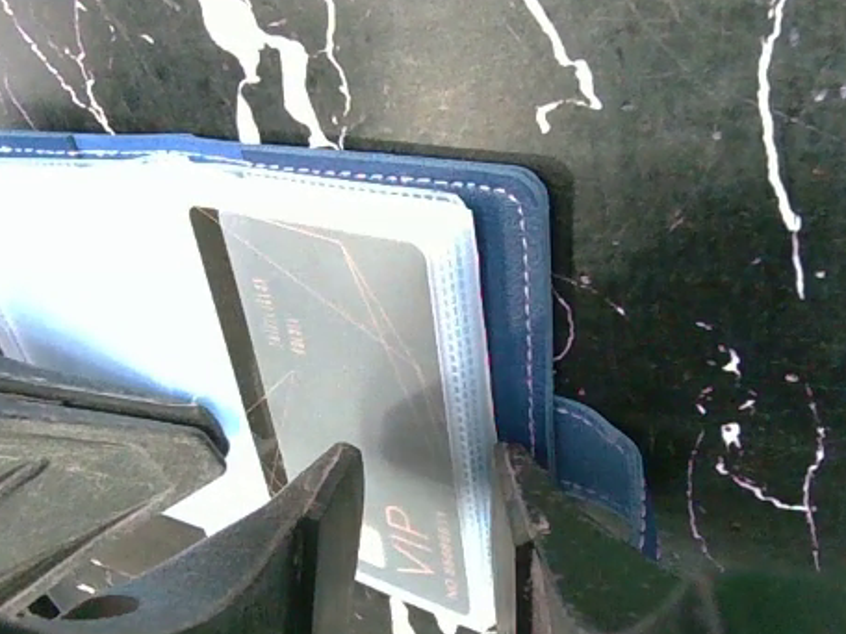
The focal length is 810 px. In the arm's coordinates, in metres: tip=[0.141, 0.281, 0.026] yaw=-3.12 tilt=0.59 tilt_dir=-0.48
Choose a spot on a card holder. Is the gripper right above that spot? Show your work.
Card holder: pixel (520, 266)
Where the gripper would land: (435, 446)
Gap right in the image ~ 0.015 m
Gap up in the image ~ 0.041 m
Image right, in the arm's axes = (cos(yaw), sin(yaw)) = (cos(-3.12), sin(-3.12)) = (-1.000, -0.022)
Image up, in the arm's axes = (-sin(yaw), cos(yaw)) = (0.022, -1.000)
Move = gap right * image right + gap up * image up = 0.015 * (-1.000, -0.022) + 0.041 * (0.022, -1.000) = (-0.014, -0.041) m
Target = tip + move = (0.141, 0.281) + (-0.014, -0.041) = (0.127, 0.240) m
Distance to move = sqrt((-0.014)**2 + (-0.041)**2) = 0.043 m
Lined up (within 0.02 m)? 0.043 >= 0.02, so no
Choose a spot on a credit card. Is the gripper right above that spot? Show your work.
Credit card: pixel (344, 340)
Where the gripper would land: (435, 446)
Gap right in the image ~ -0.018 m
Gap up in the image ~ 0.019 m
Image right, in the arm's axes = (cos(yaw), sin(yaw)) = (cos(-3.12), sin(-3.12)) = (-1.000, -0.022)
Image up, in the arm's axes = (-sin(yaw), cos(yaw)) = (0.022, -1.000)
Move = gap right * image right + gap up * image up = -0.018 * (-1.000, -0.022) + 0.019 * (0.022, -1.000) = (0.018, -0.019) m
Target = tip + move = (0.141, 0.281) + (0.018, -0.019) = (0.159, 0.262) m
Distance to move = sqrt(0.018**2 + (-0.019)**2) = 0.026 m
Lined up (within 0.02 m)? 0.026 >= 0.02, so no
